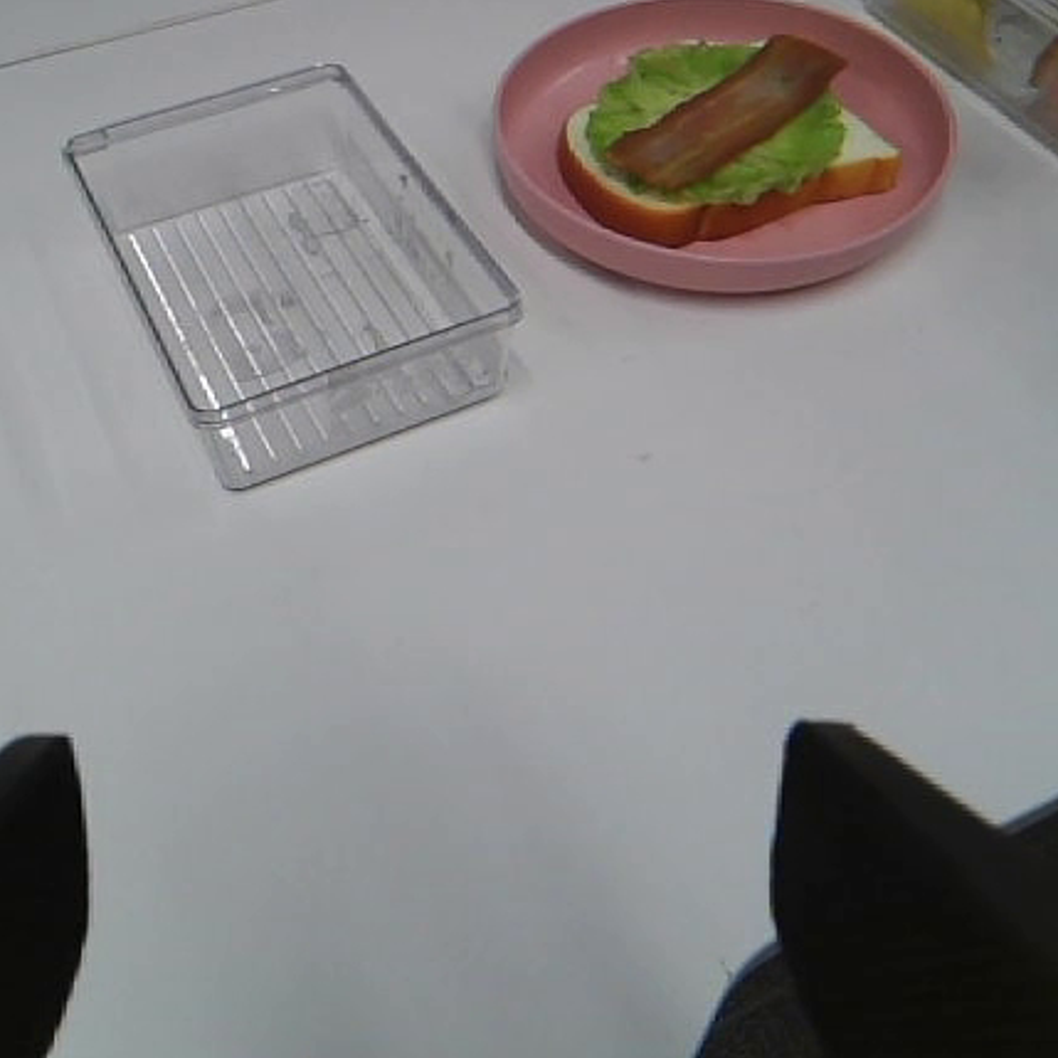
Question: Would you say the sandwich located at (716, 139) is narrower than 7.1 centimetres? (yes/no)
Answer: no

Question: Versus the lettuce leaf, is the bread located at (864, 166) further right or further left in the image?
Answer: right

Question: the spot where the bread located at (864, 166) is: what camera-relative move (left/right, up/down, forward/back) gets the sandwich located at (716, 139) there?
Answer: right: 7 centimetres, then down: 1 centimetre, then forward: 0 centimetres

